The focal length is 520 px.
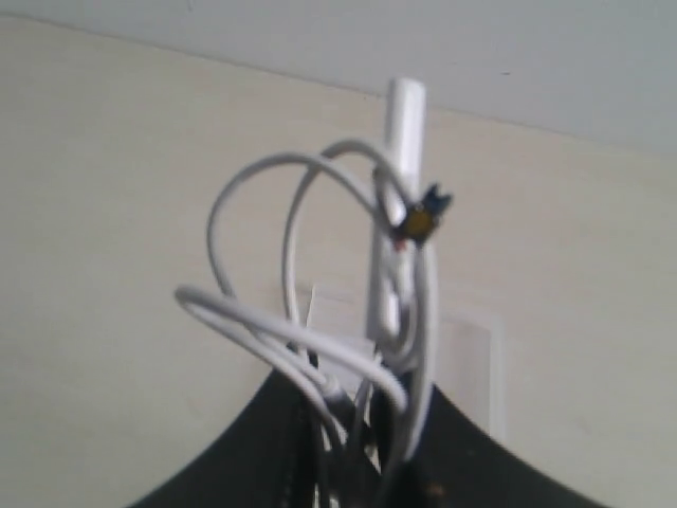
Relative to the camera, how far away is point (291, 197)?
0.360 meters

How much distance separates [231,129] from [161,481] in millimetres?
244

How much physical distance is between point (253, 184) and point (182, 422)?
6.47 inches

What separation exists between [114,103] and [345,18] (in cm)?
18.7

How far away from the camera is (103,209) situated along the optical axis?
1.128 ft

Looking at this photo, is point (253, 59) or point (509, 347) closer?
point (509, 347)

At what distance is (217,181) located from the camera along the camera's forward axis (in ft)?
1.196

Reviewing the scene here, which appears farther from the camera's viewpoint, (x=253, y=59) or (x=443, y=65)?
(x=253, y=59)

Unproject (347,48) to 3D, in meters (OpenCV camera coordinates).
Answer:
(0.008, -0.145, 0.408)

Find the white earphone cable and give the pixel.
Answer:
[318,339]

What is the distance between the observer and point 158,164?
370 millimetres

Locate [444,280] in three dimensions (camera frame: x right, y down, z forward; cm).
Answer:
(6.8, 2.9, 32.9)

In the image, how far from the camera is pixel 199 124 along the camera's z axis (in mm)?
396

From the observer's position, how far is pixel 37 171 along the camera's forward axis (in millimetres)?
358

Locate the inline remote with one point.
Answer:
[401, 159]

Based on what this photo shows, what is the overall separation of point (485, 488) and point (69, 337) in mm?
283

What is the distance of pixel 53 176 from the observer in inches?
14.03

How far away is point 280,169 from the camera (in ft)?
1.231

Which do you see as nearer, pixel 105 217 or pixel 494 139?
pixel 105 217
